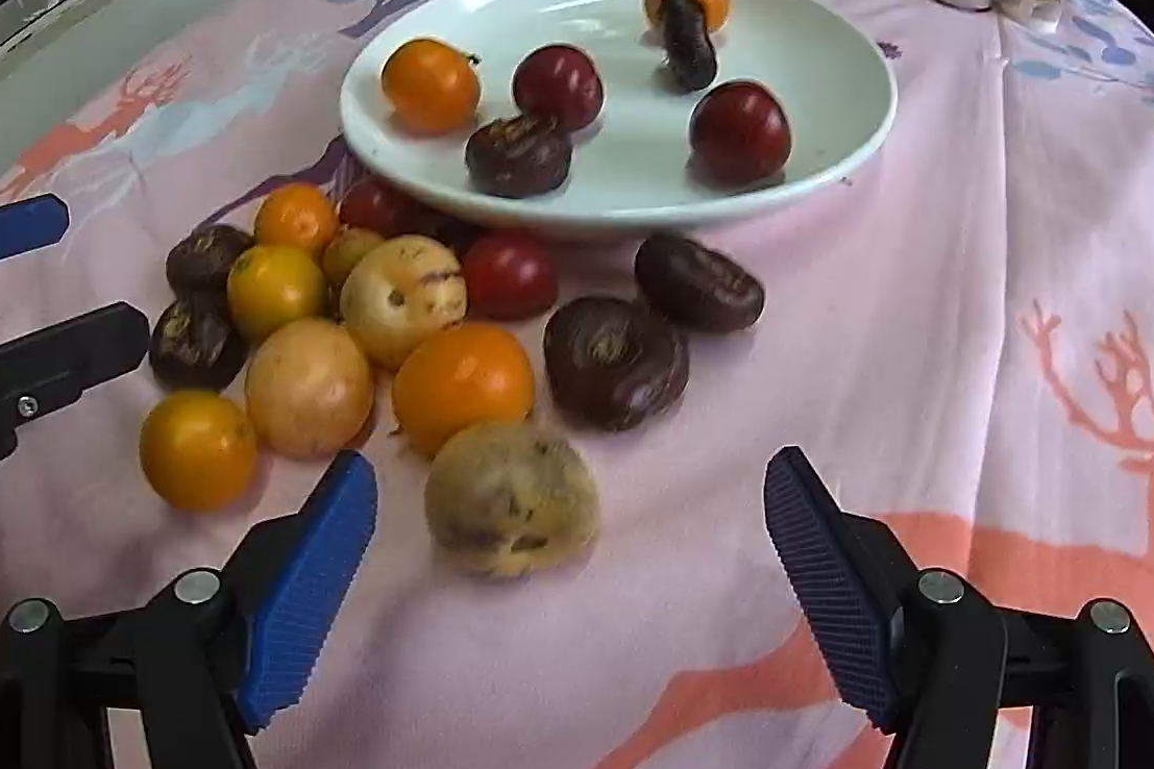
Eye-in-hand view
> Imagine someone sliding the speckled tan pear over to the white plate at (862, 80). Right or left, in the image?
Right
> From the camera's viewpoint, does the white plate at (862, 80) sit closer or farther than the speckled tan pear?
Farther
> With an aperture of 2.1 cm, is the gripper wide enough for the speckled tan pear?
Nope
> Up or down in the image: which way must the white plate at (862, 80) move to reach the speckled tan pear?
Down
